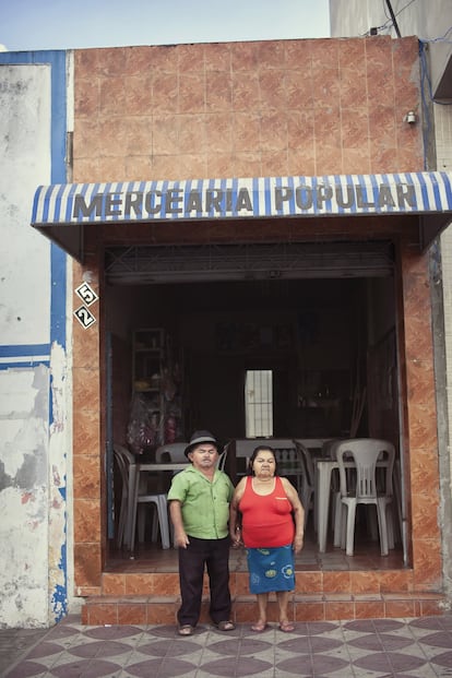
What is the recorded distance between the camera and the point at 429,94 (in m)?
7.21

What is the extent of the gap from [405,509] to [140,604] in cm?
240

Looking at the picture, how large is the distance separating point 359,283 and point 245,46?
6.59 meters

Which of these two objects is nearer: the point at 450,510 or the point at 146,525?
the point at 450,510

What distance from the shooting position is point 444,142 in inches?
281

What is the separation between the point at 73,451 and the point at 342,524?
3.09m

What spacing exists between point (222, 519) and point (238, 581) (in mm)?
766

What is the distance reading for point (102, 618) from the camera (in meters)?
6.77

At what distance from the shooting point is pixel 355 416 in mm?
13156

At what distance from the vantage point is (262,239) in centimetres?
728

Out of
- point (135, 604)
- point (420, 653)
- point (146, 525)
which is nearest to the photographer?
point (420, 653)

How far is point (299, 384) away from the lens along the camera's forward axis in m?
16.1

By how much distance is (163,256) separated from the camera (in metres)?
7.57

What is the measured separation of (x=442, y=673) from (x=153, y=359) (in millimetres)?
7111

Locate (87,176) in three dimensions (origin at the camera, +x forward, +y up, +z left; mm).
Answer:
(7320, 1445, 1227)

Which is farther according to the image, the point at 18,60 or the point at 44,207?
the point at 18,60

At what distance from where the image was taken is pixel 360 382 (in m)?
13.4

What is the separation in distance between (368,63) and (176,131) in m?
1.80

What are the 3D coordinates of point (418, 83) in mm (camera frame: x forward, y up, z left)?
(7254, 2249, -1696)

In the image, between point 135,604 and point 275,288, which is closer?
point 135,604

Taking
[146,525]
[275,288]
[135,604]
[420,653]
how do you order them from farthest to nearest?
[275,288], [146,525], [135,604], [420,653]

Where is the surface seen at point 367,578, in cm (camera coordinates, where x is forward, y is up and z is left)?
(695, -202, -119)

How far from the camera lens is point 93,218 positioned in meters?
6.25
